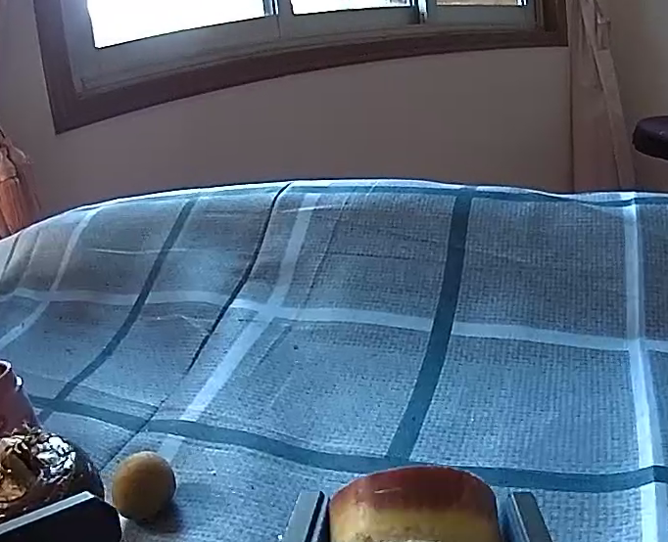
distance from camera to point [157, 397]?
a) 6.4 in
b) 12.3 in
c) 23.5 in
b
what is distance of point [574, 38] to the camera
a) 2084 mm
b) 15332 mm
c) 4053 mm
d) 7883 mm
a
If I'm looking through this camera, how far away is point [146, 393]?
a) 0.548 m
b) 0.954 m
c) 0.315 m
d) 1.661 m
c
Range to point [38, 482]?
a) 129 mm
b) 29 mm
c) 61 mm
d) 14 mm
a
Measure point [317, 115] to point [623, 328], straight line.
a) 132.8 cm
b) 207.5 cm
a
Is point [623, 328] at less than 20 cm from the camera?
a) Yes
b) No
b
